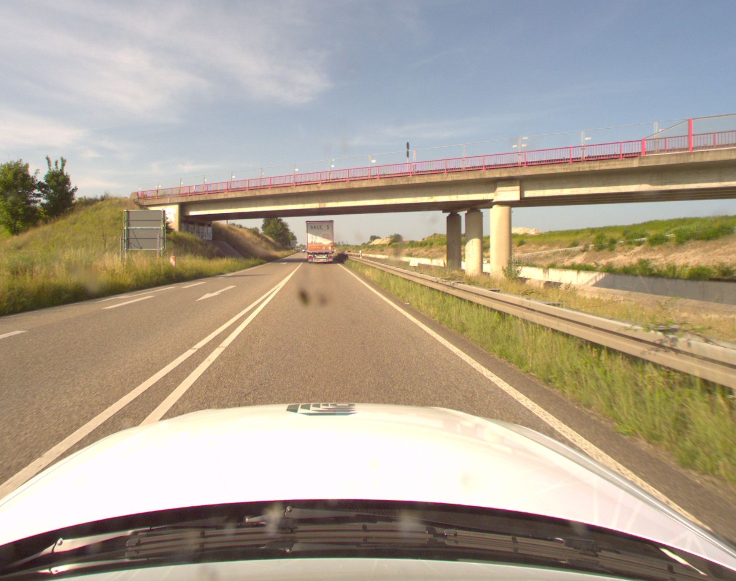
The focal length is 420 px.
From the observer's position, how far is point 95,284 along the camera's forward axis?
1382cm

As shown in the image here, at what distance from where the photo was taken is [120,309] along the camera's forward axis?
34.3 feet

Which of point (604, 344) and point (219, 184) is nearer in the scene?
point (604, 344)

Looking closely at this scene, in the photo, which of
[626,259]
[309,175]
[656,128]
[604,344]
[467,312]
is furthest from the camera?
[626,259]

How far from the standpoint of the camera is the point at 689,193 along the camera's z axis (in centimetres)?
2960

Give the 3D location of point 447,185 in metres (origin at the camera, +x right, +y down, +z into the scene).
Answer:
(5.58, -7.50, 30.59)

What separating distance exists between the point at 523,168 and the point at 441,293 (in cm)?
1946

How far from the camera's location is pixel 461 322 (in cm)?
806

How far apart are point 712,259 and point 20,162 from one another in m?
74.1

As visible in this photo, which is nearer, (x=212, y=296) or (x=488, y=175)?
(x=212, y=296)

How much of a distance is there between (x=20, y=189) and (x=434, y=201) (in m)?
38.8

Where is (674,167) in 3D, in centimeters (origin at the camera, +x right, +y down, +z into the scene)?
(1714, -701, 2556)

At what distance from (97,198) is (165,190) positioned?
317 inches

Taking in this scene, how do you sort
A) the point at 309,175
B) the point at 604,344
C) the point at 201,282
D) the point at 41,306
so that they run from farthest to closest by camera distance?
the point at 309,175, the point at 201,282, the point at 41,306, the point at 604,344

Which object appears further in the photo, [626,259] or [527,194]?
[626,259]

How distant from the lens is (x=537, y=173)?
2713 cm

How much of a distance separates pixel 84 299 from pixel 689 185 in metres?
30.7

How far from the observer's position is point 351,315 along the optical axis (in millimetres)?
9757

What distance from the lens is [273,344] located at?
21.8 ft

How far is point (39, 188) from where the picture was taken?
37059 mm

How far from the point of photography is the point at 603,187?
27.1m

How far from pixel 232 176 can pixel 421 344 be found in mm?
34937

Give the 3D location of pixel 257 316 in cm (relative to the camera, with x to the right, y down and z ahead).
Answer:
(-255, 57, 938)
